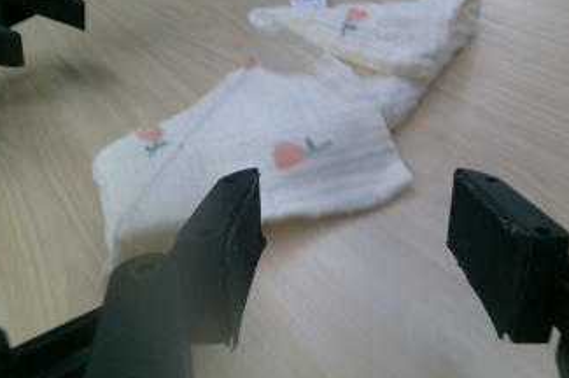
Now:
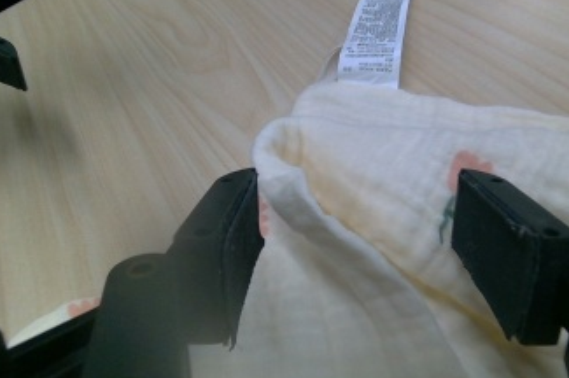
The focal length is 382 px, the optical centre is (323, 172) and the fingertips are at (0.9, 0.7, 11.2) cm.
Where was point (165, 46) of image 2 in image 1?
[172, 19]
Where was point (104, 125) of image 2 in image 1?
[135, 62]
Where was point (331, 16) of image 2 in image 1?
out of view
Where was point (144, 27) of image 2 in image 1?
[153, 12]
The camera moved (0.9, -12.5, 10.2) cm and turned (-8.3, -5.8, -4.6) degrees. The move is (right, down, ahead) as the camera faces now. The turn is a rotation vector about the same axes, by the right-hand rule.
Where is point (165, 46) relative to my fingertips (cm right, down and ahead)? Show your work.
In image 1: (172, 19)
Lens distortion: small
Corrected for the turn = (172, 19) rotated by (8.3, 5.8, 4.6) degrees = (221, -54)
Shift in y = -54 - 46 = -100 px
Pixels from centre = -54 - 172 = -226 px
Depth = (focal length × move down - pixels from centre × move ahead) / shift = (382 × (-12.5) - (-226) × 10.2) / (-100) = (-4775 - (-2305.2)) / (-100) = -2469.8 / (-100) = 24.7 cm
Right of the camera = (x - centre x) × depth / focal length = (165 - 323) × 24.7 / 382 = -10.2 cm
Down from the camera = (y - centre y) × depth / focal length = (46 - 172) × 24.7 / 382 = -8.1 cm
From the fingertips = (right, down, depth) - fingertips = (-10.2, -8.1, 24.7) - (0.9, 0.7, 11.2) = (-11.1, -8.8, 13.5) cm
Between the fingers? no
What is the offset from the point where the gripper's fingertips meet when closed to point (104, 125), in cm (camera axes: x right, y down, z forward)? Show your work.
In image 1: (135, 62)
Lens distortion: small
Corrected for the turn = (135, 62) rotated by (8.3, 5.8, 4.6) degrees = (184, -8)
Shift in y = -8 - 125 = -133 px
Pixels from centre = -8 - 172 = -180 px
Depth = (focal length × move down - pixels from centre × move ahead) / shift = (382 × (-12.5) - (-180) × 10.2) / (-133) = (-4775 - (-1836)) / (-133) = -2939 / (-133) = 22.1 cm
Right of the camera ≈ -12.8 cm
Down from the camera ≈ -2.8 cm
From the fingertips = (right, down, depth) - fingertips = (-12.8, -2.8, 22.1) - (0.9, 0.7, 11.2) = (-13.7, -3.5, 10.9) cm
Between the fingers? no
